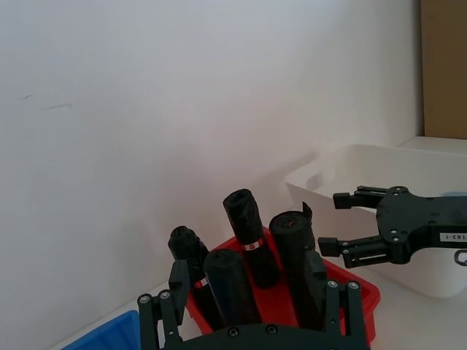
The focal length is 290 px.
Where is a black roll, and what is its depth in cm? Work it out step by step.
Position in the image: (241, 205)
Endpoints: (239, 243), (263, 234)
Size in pixels = √((263 - 239)² + (243 - 234)²) = 26 px
Actual size ≈ 3.7 cm
Depth = focal length · actual size / size in pixels = 290 · 3.7 / 26 = 41.3 cm
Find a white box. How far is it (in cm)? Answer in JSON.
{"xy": [430, 174], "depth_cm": 48.2}
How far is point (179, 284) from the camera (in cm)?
16.6
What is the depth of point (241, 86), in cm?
54.9
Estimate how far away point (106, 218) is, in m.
0.474
